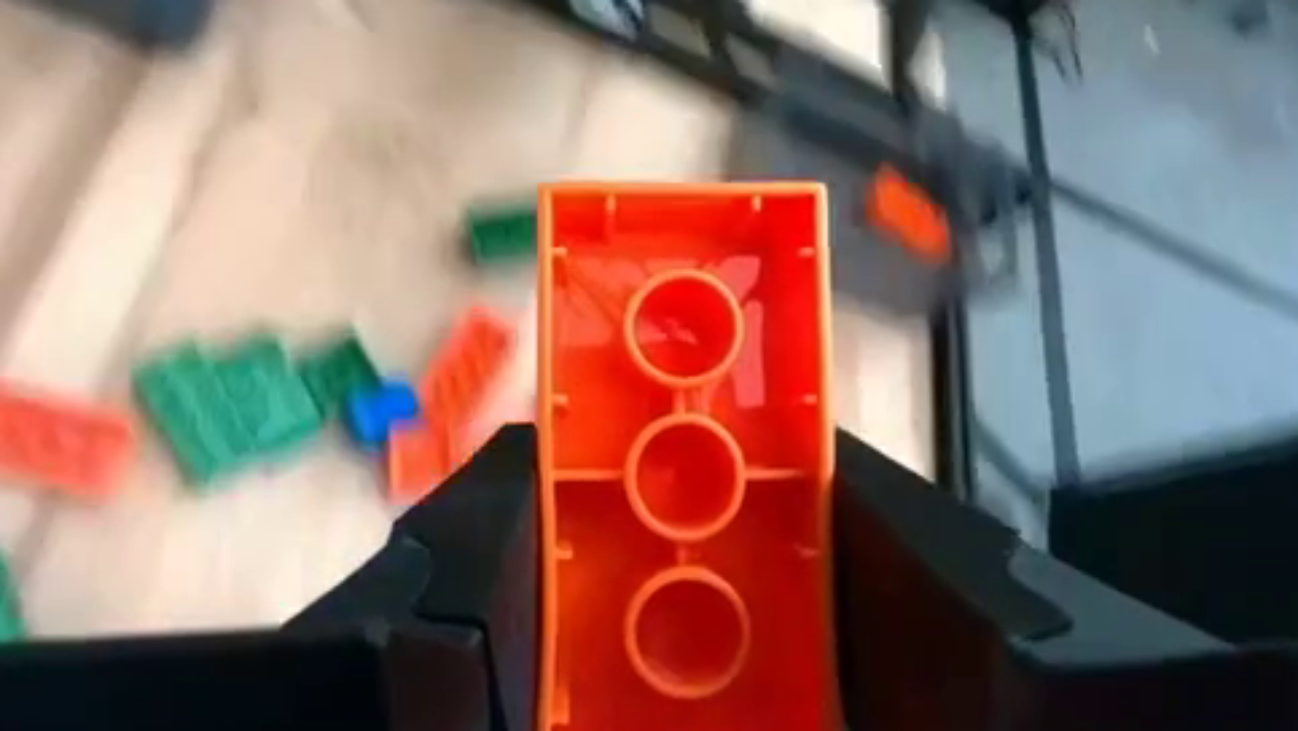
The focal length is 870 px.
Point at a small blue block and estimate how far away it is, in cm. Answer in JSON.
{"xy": [377, 409], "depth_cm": 42.4}
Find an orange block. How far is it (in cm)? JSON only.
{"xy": [689, 692], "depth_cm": 9.0}
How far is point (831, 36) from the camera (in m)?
0.71
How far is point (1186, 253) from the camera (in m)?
2.40
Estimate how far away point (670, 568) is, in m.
0.09
